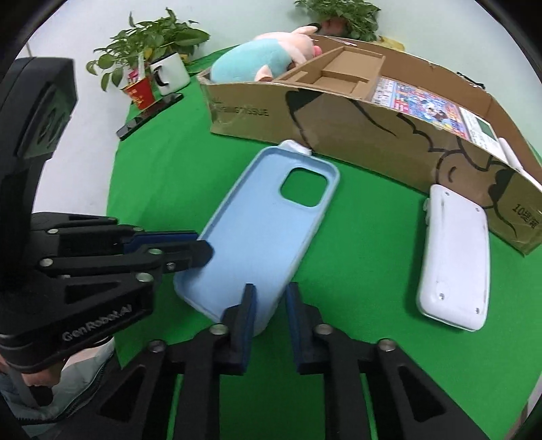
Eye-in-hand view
Q: How far into the scene is point (132, 87), counting from the camera, in cm?
A: Approximately 38.4 cm
Q: Compute the depth difference, point (212, 201) minus point (317, 371). (in cm)
A: Approximately 13.6 cm
Q: Distance from point (132, 87) to point (212, 201), in cm?
A: Approximately 54.8 cm
